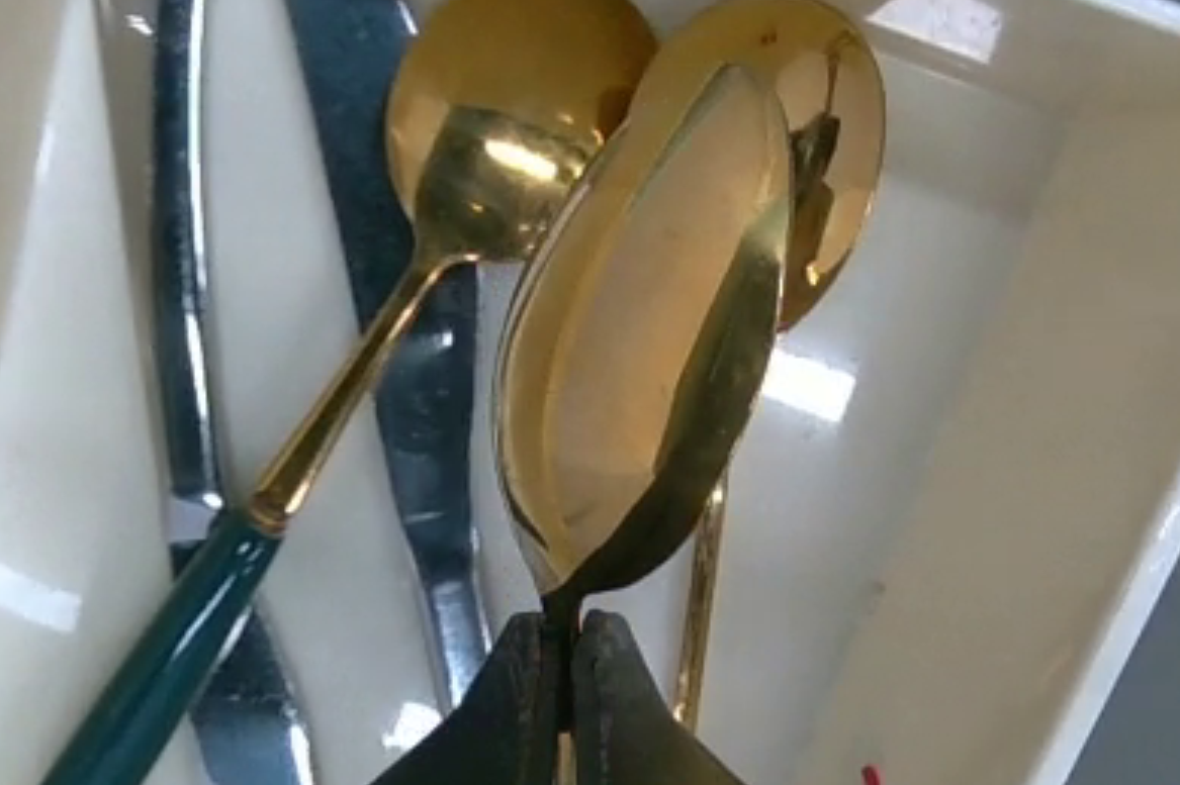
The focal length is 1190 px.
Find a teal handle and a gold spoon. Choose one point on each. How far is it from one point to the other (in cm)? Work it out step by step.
Teal handle: at (171, 659), depth ≈ 20.1 cm
Gold spoon: at (523, 68), depth ≈ 17.8 cm
Difference in the image plane ≈ 11.0 cm
Depth difference = 20.1 - 17.8 = 2.3 cm
Straight-line distance = √(difference in the image plane² + depth difference²) = √(11.0² + 2.3²) = 11.2 cm
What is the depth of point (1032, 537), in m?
0.158
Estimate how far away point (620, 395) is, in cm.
12.1
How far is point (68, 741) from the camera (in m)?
0.211
